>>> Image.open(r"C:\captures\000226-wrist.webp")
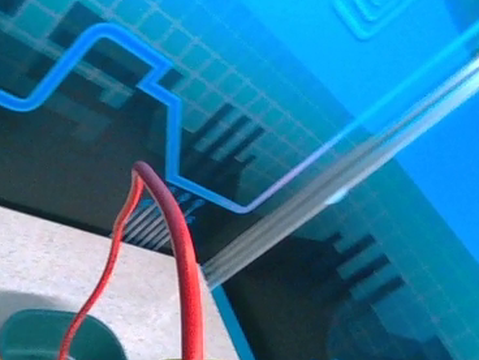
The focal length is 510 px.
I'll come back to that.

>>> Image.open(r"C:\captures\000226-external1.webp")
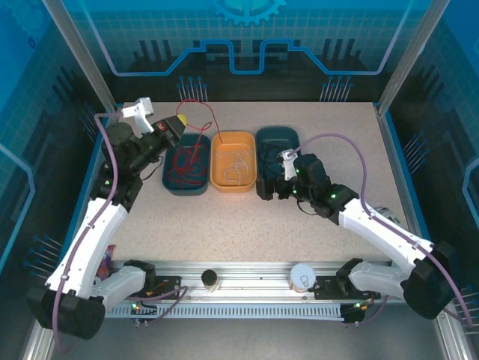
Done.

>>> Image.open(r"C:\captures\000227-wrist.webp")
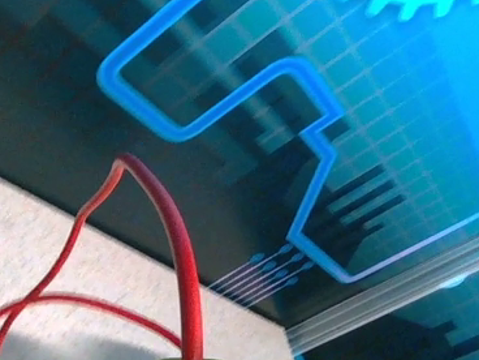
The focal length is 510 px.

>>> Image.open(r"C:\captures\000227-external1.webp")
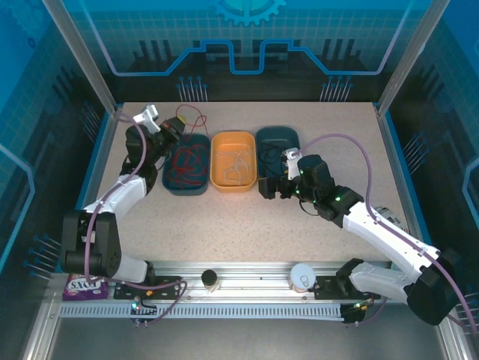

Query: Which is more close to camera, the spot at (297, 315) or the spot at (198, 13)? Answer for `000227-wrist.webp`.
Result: The spot at (198, 13)
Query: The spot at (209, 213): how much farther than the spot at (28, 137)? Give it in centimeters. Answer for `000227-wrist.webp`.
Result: 16.7cm
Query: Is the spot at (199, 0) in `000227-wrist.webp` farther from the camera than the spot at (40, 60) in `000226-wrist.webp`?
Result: No
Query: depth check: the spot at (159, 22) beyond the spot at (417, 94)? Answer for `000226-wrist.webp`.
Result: No
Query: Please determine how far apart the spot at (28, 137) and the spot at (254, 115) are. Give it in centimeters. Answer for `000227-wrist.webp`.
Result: 22.4cm
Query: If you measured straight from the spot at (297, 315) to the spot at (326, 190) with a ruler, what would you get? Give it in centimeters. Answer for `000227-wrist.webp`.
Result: 33.5cm
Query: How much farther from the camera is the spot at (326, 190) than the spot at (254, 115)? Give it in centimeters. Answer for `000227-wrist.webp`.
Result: 13.3cm
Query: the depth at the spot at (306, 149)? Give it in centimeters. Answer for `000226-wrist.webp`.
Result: 87.3cm
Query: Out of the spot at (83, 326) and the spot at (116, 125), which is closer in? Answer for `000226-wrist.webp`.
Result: The spot at (83, 326)
